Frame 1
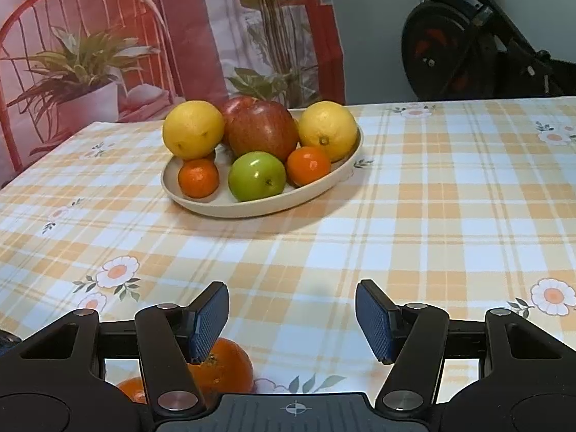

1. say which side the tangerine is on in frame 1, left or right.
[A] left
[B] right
[A]
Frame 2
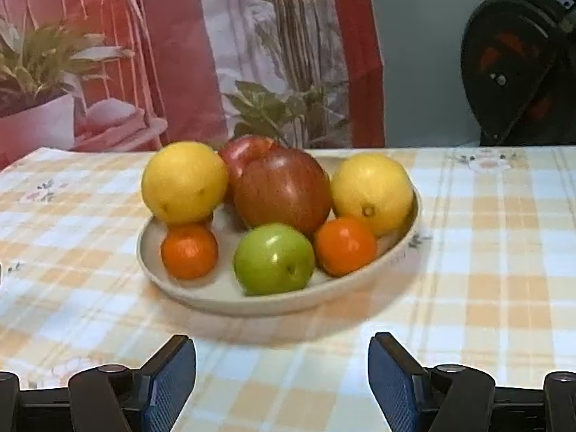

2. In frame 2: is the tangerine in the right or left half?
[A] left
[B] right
[A]
